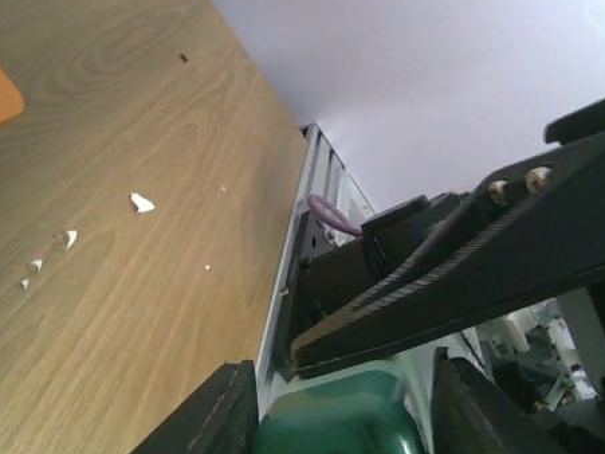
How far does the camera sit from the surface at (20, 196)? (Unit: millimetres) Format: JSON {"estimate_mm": 242}
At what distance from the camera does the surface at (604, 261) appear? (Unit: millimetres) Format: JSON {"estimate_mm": 88}
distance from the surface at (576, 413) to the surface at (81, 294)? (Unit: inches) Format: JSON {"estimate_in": 8.2}
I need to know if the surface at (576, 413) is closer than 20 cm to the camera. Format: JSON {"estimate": true}
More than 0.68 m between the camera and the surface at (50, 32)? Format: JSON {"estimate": false}
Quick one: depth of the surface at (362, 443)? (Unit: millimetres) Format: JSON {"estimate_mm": 81}
